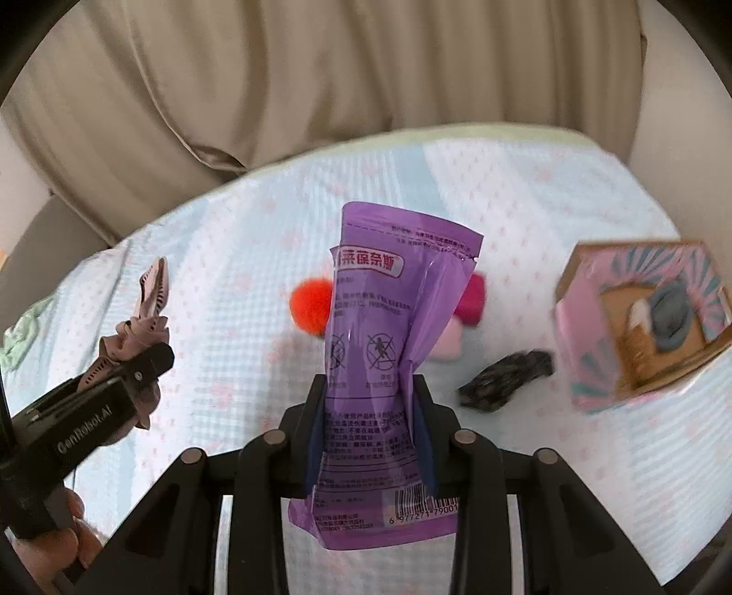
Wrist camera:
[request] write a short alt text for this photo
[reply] a gripper holds a purple packet above a bed with a few small items on it.
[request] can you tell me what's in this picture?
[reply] a black gripper is holding a purple plastic packet with printed text over a pale patterned sheet, with a fuzzy orange ball, a dark bundle, a crumpled brownish-pink cloth and an open pink box around it, and a beige curtain behind.
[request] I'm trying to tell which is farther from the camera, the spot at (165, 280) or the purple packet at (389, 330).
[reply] spot at (165, 280)
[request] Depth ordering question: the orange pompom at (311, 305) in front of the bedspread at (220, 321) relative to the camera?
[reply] Yes.
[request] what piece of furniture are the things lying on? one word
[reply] bed
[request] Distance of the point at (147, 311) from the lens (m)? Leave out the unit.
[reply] 0.156
